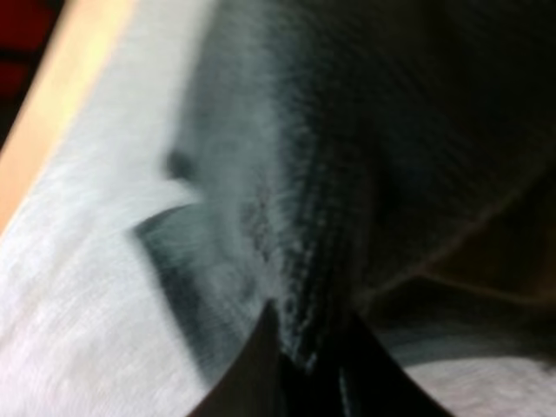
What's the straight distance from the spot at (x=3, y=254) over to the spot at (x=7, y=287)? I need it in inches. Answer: Somewhere around 1.1 inches.
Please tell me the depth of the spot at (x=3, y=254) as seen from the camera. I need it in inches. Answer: Close to 16.9 inches.
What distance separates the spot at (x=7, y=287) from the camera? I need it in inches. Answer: Looks like 17.0 inches.
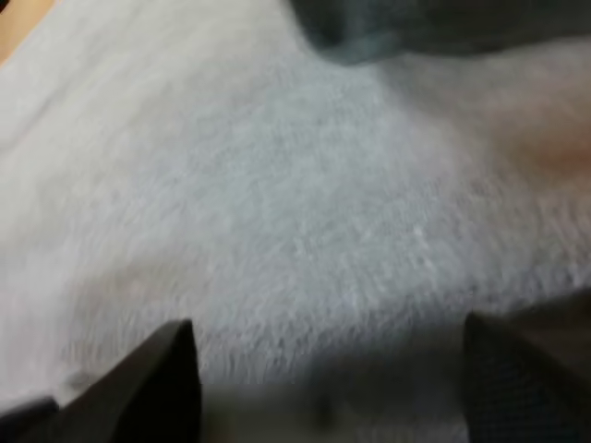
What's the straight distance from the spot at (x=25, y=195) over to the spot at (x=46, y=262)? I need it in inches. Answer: Somewhere around 2.9 inches.
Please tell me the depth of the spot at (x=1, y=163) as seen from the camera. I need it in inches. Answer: Close to 20.7 inches.
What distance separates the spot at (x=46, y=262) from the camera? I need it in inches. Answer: Looks like 17.7 inches.
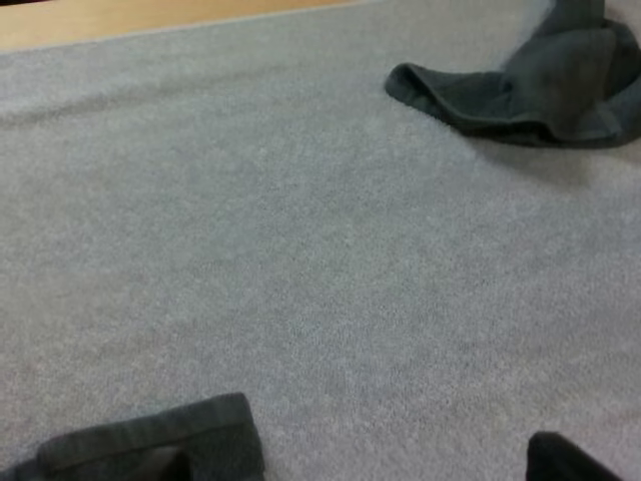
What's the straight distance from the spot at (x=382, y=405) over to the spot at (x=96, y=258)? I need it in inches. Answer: Somewhere around 7.0 inches.
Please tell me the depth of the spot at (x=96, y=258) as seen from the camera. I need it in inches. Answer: Close to 13.5 inches.
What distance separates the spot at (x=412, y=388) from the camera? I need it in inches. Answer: Looks like 13.2 inches.
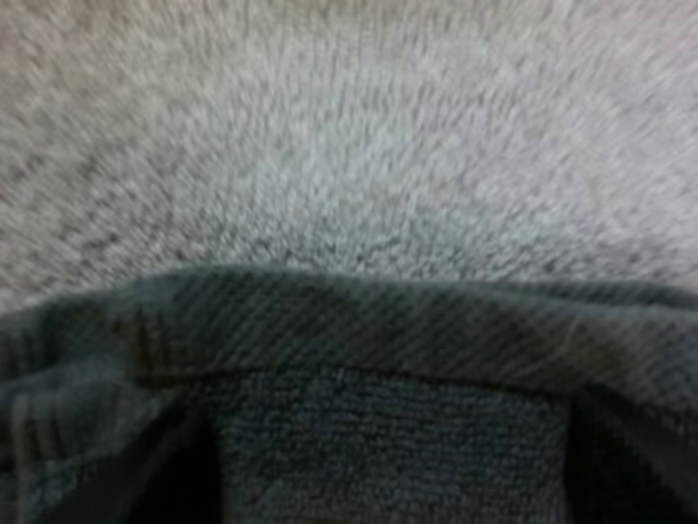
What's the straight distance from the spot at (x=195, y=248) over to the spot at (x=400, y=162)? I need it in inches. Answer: Somewhere around 1.5 inches.
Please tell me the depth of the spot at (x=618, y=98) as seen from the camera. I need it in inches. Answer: Close to 4.7 inches.
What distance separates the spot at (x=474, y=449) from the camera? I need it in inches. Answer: Looks like 3.8 inches.
